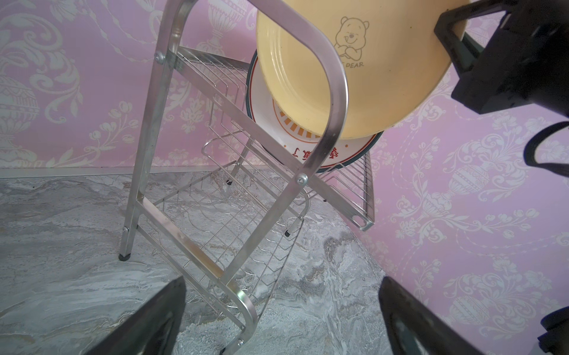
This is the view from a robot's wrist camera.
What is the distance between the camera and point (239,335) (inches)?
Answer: 10.9 in
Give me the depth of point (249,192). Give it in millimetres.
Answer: 615 mm
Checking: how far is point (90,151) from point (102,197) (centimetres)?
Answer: 10.1 cm
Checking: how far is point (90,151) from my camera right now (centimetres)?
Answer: 41.4 cm
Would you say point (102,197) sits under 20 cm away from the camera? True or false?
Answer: false
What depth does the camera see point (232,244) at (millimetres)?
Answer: 476 mm
